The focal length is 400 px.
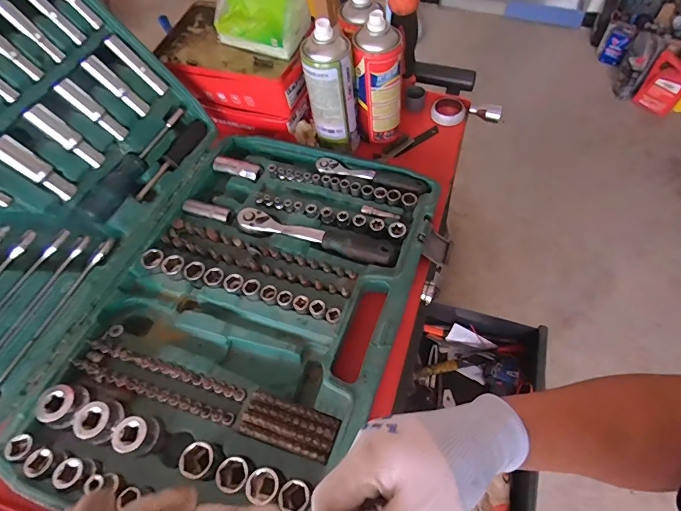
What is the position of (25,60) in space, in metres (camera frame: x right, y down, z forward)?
(-0.323, -0.202, 0.455)

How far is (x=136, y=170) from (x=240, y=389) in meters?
0.305

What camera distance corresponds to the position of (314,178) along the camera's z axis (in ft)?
1.779

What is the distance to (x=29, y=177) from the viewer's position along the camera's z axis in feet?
1.486

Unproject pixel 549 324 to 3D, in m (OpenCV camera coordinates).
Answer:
(0.800, 0.263, 1.460)

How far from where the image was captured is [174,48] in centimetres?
62.6

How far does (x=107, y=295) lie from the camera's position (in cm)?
48.2

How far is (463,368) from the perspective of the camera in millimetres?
1189

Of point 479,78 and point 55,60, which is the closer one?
point 55,60

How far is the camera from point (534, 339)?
1.149 meters

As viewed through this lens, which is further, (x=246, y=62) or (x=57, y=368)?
(x=246, y=62)

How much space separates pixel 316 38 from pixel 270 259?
0.886 ft

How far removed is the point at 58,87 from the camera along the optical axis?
0.476 meters

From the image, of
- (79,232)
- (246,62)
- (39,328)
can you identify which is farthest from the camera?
(246,62)

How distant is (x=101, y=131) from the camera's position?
50.6cm

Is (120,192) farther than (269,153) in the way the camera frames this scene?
No

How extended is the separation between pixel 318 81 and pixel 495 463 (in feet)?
1.498

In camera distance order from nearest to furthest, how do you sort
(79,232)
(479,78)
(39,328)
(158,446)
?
(158,446)
(39,328)
(79,232)
(479,78)

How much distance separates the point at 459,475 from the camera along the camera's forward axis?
0.792 ft

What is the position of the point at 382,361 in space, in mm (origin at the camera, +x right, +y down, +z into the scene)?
(44, 106, 404)

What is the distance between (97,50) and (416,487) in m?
0.568

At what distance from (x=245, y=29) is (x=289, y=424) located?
51.3 centimetres

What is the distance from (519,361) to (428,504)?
3.541 feet
